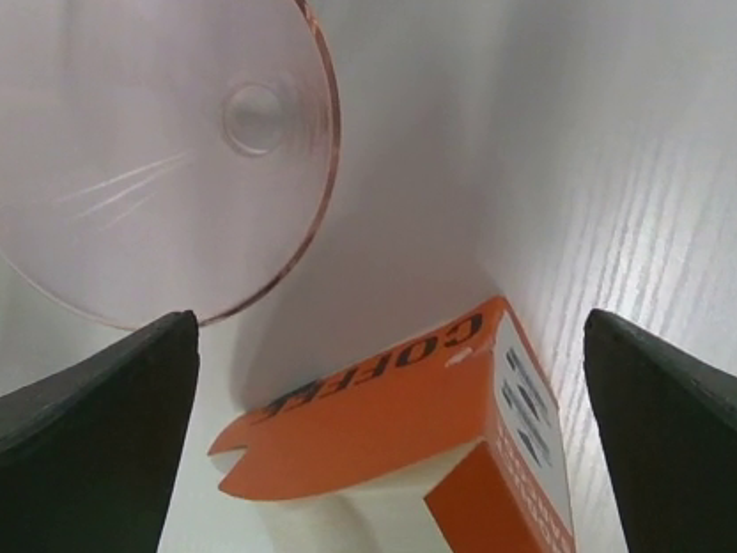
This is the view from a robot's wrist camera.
Estimate the distance from the camera to the point at [296, 394]. (in meters) Round it. Format: JSON
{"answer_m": 0.29}
Is the point at [705, 266] at less than 0.39 m from the camera? Format: JSON
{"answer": true}
distance from camera to the point at [424, 73] in meters? Round it. Format: JSON
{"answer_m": 0.26}
Can you tell how far the point at [527, 41] is from the camera in meters? Round it. Format: JSON
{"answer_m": 0.25}
